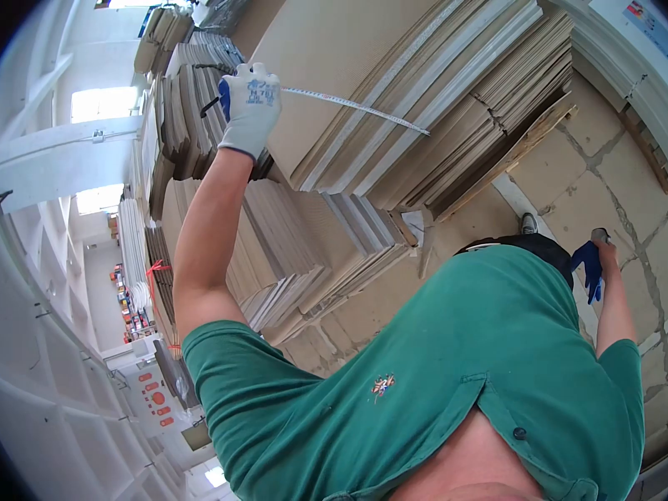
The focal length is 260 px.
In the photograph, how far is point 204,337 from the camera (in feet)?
0.767

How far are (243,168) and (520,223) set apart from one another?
1.185m

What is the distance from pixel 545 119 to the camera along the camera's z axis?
0.697 metres

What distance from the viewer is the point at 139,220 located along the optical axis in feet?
5.807

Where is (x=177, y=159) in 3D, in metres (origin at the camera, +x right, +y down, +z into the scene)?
(-0.854, -0.496, 1.150)

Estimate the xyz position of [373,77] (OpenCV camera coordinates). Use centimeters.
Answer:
(8.1, -38.5, 47.2)

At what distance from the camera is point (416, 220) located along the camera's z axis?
4.391 ft

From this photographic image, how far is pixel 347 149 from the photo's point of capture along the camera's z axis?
65.0 cm

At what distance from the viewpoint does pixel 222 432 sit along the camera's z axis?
17.8 cm

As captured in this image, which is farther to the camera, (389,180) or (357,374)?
(389,180)

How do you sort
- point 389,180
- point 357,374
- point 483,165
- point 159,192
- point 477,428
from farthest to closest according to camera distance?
point 159,192 → point 483,165 → point 389,180 → point 357,374 → point 477,428

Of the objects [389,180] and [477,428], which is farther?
[389,180]

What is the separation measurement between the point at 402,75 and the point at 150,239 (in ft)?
3.680

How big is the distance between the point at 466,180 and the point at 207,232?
103.4 cm

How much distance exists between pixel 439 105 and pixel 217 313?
0.733 meters

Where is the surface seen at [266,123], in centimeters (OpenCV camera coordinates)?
(-9.6, -17.7, 32.1)

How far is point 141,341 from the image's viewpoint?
5142 millimetres

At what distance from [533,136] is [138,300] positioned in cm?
289.1

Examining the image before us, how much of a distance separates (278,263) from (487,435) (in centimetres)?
92.9

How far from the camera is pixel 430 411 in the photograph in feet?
0.535

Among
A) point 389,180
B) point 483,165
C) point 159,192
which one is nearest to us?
point 389,180

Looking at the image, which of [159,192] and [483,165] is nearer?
[483,165]

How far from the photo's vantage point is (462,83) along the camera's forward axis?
543 mm
